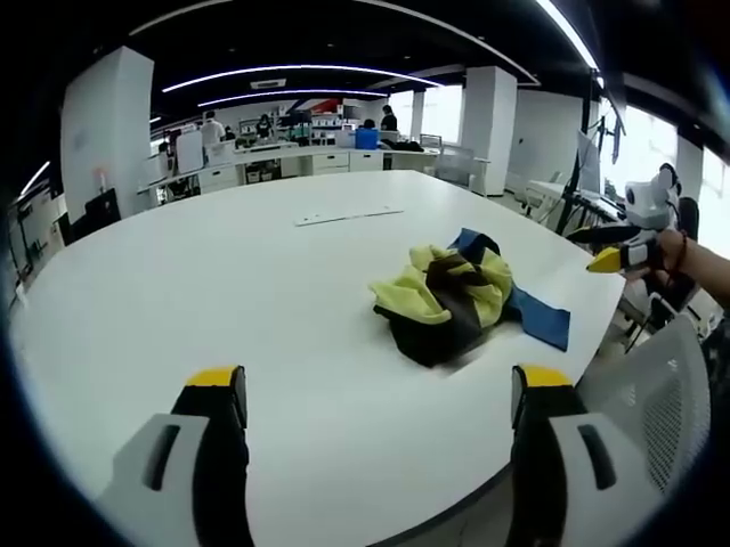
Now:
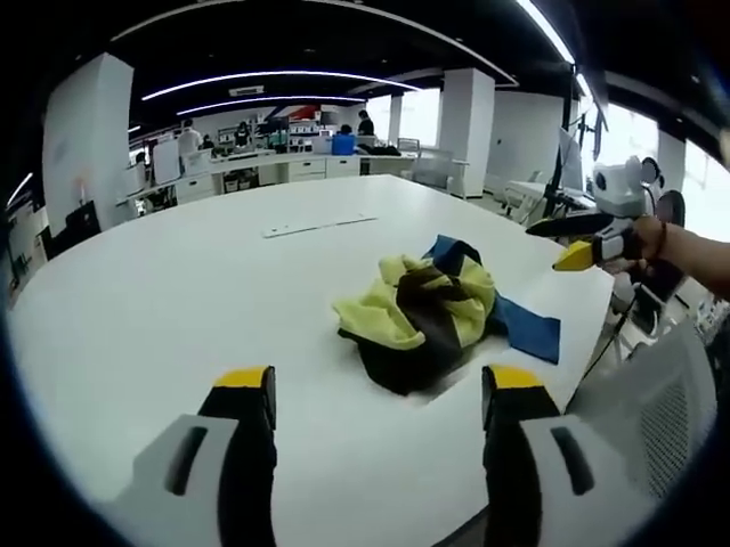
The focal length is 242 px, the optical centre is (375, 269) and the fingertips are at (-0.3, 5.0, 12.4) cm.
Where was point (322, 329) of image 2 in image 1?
[356, 310]
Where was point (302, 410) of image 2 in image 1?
[337, 380]
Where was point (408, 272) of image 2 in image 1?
[436, 259]
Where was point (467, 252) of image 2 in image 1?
[487, 244]
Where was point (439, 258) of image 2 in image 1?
[463, 248]
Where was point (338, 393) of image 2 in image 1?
[371, 364]
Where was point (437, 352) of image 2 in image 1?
[460, 329]
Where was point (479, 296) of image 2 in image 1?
[498, 284]
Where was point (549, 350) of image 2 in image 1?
[558, 338]
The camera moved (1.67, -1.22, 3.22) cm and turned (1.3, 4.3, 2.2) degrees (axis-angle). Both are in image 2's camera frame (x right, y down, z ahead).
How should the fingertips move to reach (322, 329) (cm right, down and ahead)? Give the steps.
Match in image 1: (356, 310)
Lens distortion: too large to triangulate
Depth by eye ~ 28.0 cm
Right of the camera ~ -6.5 cm
Down from the camera ~ 7.3 cm
Offset = (right, down, depth) - fingertips = (-6.5, 7.3, 28.0) - (-0.3, 5.0, 12.4) = (-6.2, 2.3, 15.6) cm
Would closing now pinch that exact spot? no
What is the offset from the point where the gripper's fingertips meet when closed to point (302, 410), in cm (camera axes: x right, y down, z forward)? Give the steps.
Match in image 1: (337, 380)
Lens distortion: too large to triangulate
Depth by eye ~ 18.7 cm
Right of the camera ~ -6.7 cm
Down from the camera ~ 13.0 cm
Offset = (right, down, depth) - fingertips = (-6.7, 13.0, 18.7) - (-0.3, 5.0, 12.4) = (-6.4, 8.0, 6.3) cm
Would closing now pinch that exact spot? no
